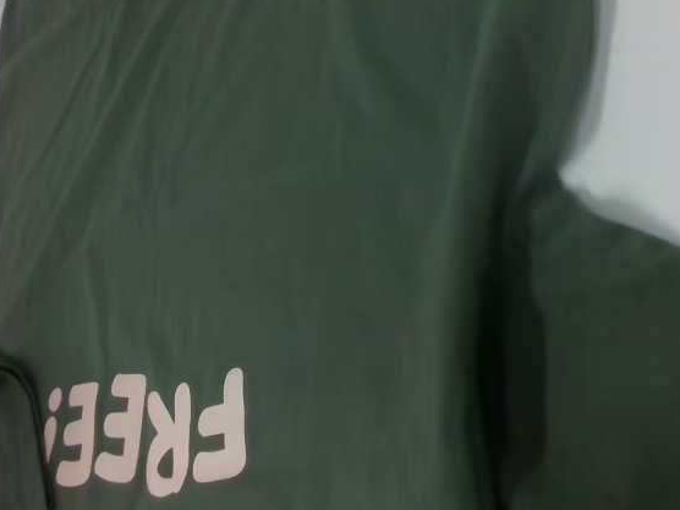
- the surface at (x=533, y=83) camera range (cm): 26.0
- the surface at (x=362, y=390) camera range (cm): 28.2
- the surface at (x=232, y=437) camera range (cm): 32.5
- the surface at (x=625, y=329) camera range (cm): 22.1
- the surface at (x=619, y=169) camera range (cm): 23.5
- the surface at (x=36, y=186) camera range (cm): 51.3
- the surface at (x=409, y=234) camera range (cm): 28.4
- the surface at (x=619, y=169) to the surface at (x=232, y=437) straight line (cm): 19.5
